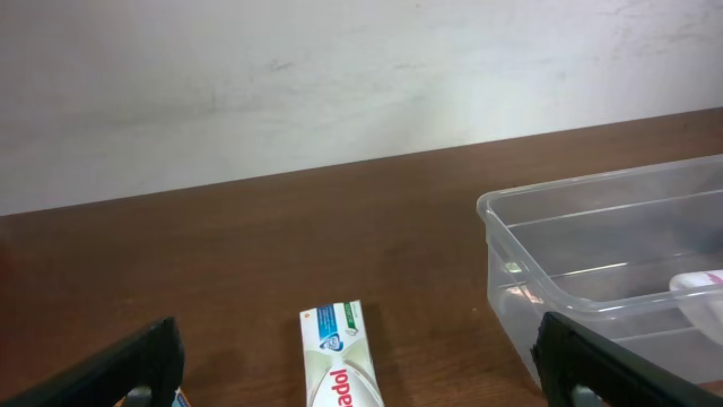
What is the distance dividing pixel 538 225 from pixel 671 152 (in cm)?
39.4

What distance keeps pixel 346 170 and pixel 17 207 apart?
0.527m

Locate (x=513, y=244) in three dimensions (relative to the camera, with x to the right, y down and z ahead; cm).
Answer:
(9.9, 2.6, 24.1)

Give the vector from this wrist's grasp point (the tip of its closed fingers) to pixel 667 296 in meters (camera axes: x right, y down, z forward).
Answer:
(0.156, 0.013, 0.090)

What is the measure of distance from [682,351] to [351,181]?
41.9cm

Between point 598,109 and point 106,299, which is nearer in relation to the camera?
point 106,299

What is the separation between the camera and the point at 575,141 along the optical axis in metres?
0.601

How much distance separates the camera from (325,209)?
0.495 m

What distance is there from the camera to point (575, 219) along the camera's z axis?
0.307 meters

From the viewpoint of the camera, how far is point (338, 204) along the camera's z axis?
0.504 m

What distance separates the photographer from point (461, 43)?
1.806 feet

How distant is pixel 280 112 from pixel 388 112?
0.168 meters

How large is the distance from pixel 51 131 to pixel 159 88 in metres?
0.175

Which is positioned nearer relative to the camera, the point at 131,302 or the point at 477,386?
the point at 477,386

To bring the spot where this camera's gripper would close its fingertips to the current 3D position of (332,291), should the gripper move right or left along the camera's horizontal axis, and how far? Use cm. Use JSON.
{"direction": "left", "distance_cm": 2.8}

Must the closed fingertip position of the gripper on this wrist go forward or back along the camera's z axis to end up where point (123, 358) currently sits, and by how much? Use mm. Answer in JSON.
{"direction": "back", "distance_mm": 23}

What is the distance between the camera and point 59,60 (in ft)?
1.604

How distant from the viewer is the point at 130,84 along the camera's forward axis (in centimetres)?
51.6

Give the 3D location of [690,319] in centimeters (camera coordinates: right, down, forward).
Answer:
(17.6, 6.2, 19.5)

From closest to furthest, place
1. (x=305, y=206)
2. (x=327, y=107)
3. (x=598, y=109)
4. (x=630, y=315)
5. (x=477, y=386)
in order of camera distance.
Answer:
(x=630, y=315), (x=477, y=386), (x=305, y=206), (x=327, y=107), (x=598, y=109)

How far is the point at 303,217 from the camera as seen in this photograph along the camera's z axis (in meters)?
0.481

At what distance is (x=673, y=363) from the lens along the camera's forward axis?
0.728 feet

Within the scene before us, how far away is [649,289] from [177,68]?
1.994 ft

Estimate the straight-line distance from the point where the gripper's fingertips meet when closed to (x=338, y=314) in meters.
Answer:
0.204

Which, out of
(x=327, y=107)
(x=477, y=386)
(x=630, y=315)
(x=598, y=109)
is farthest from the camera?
(x=598, y=109)

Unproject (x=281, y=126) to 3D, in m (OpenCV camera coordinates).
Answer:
(-0.126, -0.123, 0.575)

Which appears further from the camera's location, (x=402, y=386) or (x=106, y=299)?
(x=106, y=299)
